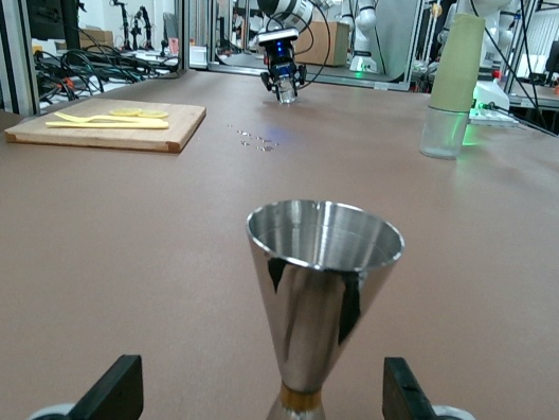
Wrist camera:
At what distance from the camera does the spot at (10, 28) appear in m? Roughly 0.646 m.
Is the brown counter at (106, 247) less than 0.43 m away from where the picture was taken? Yes.
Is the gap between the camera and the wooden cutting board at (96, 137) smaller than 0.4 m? No.
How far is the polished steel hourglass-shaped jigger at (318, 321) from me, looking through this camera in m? Roughly 0.112 m.
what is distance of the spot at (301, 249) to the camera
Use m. Roughly 0.140 m.
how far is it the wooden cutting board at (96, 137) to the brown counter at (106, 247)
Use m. Roughly 0.308 m.
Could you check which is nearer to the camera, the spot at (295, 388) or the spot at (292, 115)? The spot at (295, 388).
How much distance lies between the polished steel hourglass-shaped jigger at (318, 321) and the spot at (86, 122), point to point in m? Roughly 0.631 m.
